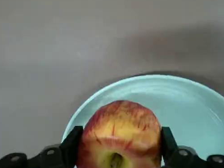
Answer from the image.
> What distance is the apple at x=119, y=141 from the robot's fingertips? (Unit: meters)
0.043 m
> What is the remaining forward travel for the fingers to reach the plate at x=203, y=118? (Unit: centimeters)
2.1 cm
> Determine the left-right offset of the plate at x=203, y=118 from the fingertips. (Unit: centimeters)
Right 7.9 cm
